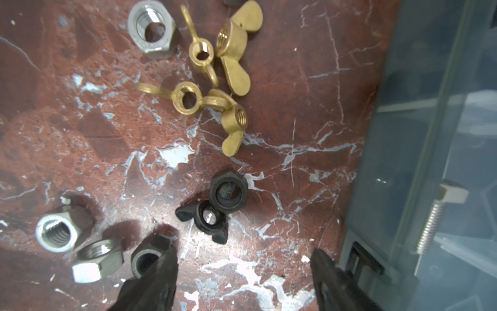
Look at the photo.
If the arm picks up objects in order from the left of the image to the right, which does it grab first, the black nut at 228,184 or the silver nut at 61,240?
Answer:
the silver nut
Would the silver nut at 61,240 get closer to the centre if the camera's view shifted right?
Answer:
no
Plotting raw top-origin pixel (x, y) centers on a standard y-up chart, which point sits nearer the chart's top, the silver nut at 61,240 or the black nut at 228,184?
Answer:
the silver nut
